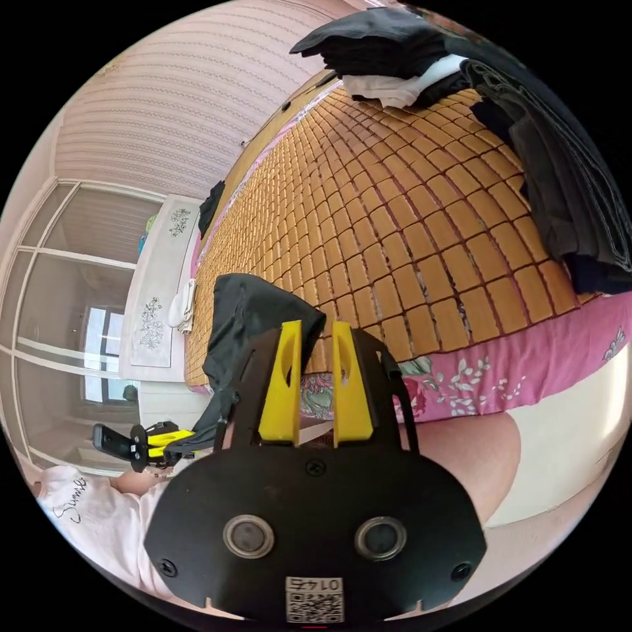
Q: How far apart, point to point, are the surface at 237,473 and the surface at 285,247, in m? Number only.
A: 0.321
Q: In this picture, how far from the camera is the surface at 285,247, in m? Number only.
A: 0.306
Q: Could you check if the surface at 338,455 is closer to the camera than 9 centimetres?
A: yep
